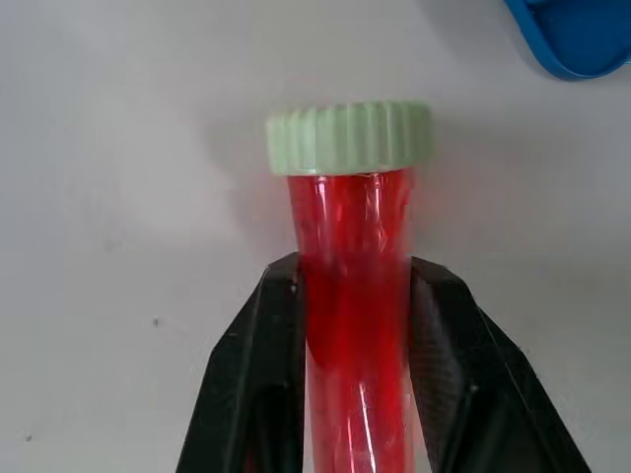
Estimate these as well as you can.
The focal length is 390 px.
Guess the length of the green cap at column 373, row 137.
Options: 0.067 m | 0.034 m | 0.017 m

0.034 m

